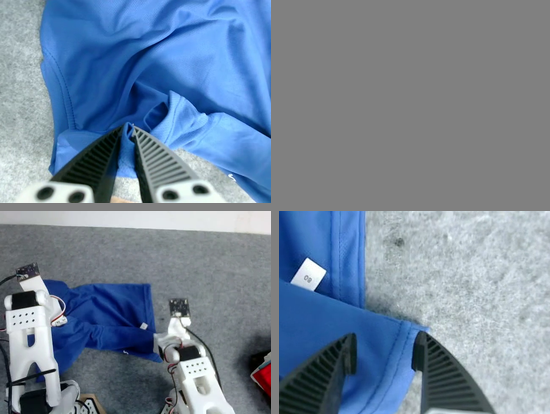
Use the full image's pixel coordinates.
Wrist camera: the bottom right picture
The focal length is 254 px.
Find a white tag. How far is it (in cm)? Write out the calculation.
Location: (309, 274)
Edges: (298, 269), (319, 283)
Apparent size = √((319 - 298)² + (283 - 269)²) = 25 px
True size ≈ 1.6 cm
Depth = focal length × true size / apparent size = 254 × 1.6 / 25 = 16.3 cm
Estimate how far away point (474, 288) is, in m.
0.159
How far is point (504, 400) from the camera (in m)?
0.153
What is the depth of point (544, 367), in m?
0.153
